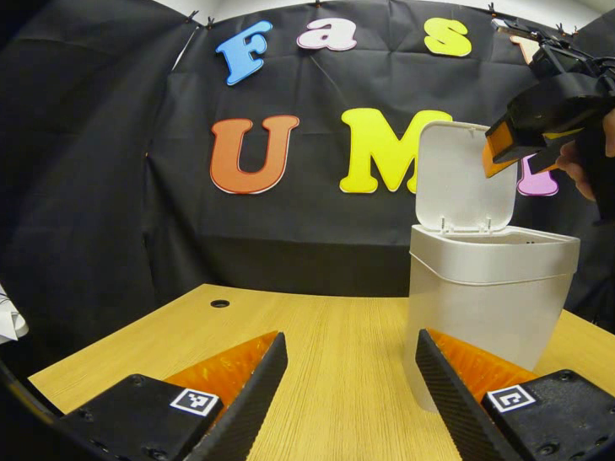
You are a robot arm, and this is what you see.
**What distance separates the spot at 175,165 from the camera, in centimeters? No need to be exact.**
approximately 80 centimeters

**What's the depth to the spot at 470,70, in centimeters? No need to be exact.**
approximately 64 centimeters

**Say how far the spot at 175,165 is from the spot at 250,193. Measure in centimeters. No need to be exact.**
approximately 30 centimeters

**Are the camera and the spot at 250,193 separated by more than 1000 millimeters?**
nope

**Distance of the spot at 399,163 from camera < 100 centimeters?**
yep

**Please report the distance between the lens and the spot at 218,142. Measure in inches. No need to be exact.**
approximately 31 inches

